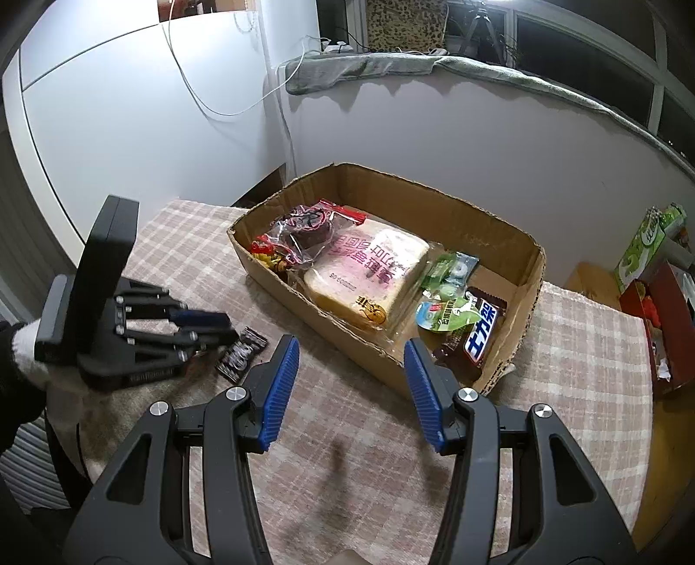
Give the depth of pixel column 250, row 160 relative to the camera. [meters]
0.658 m
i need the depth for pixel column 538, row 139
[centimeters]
43.3 cm
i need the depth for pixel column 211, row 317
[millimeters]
217 mm
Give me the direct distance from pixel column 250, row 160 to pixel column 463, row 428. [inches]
29.8 in
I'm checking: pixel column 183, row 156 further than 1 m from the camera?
no
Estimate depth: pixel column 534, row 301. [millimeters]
151 mm
